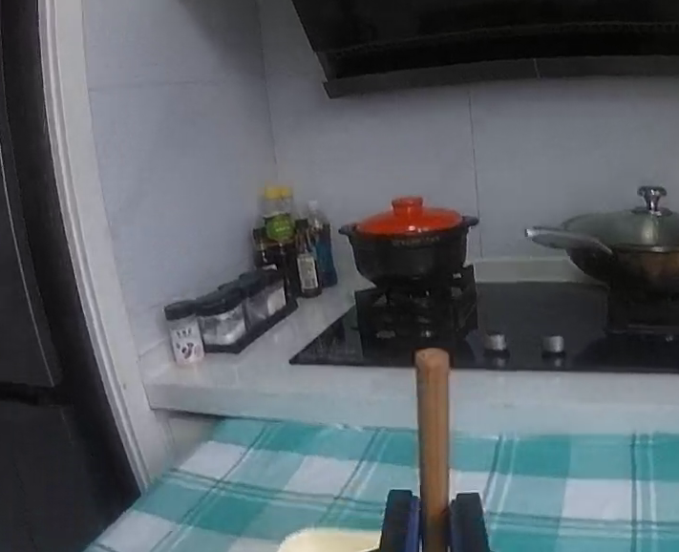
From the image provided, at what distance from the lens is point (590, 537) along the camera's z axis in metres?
0.505

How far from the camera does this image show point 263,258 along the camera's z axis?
1.264m

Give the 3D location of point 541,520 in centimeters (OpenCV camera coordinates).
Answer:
(20.7, 25.4, 54.8)

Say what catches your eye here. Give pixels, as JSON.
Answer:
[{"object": "single wooden chopstick", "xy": [432, 455]}]

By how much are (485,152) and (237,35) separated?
60.5cm

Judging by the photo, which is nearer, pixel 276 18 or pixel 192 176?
pixel 192 176

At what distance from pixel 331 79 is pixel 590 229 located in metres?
0.625

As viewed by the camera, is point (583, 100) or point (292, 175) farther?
point (292, 175)

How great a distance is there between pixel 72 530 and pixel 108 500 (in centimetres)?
23.7

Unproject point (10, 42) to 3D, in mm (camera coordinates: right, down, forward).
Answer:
(-549, -393, 802)

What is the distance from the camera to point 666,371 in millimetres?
702

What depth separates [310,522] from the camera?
0.618 meters

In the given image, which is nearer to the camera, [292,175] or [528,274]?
[528,274]

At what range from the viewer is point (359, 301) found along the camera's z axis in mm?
1030

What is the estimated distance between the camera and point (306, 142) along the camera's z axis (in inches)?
53.25

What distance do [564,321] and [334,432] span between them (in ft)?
1.420

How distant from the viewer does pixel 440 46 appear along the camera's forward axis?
107.8 centimetres

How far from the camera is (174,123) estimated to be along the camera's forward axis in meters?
1.051
